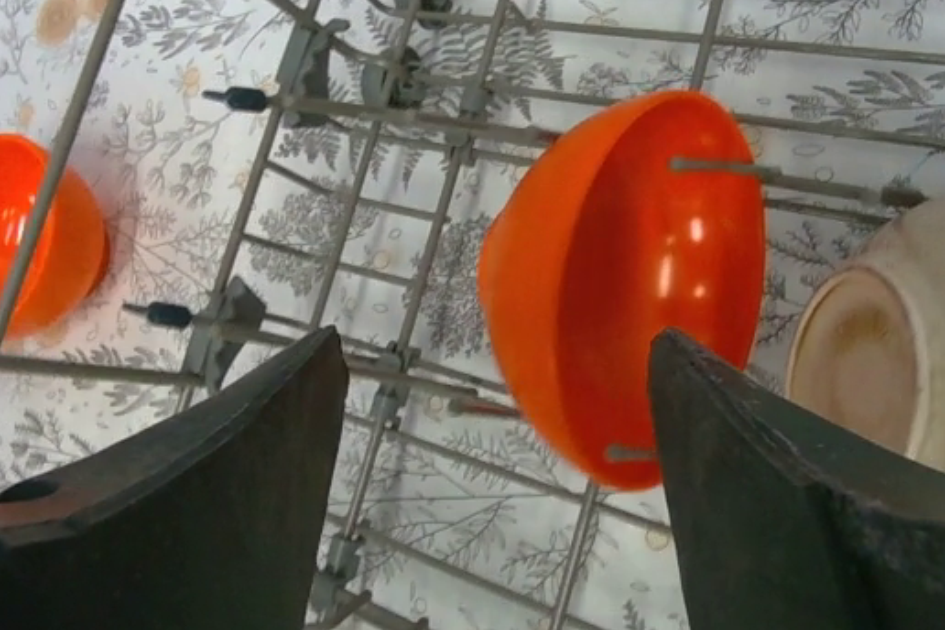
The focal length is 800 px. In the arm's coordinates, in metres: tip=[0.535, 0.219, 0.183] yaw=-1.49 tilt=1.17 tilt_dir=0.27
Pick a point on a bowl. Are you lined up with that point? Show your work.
Bowl: at (623, 255)
Going straight down, the gripper lands at: (564, 365)
Offset right in the picture ≈ 0.001 m
Offset up in the picture ≈ 0.038 m
Picture right, in the arm's axes = (cos(yaw), sin(yaw)) = (cos(-1.49), sin(-1.49)) = (0.081, -0.997)
Picture up, in the arm's axes = (-sin(yaw), cos(yaw)) = (0.997, 0.081)
Move = offset right × picture right + offset up × picture up = 0.001 × (0.081, -0.997) + 0.038 × (0.997, 0.081) = (0.038, 0.002) m
Goal = tip + move = (0.535, 0.219) + (0.038, 0.002) = (0.573, 0.221) m
Length of the move = √(0.038² + 0.002²) = 0.038 m
Lined up (within 0.02 m)? 0.038 ≥ 0.02, so no
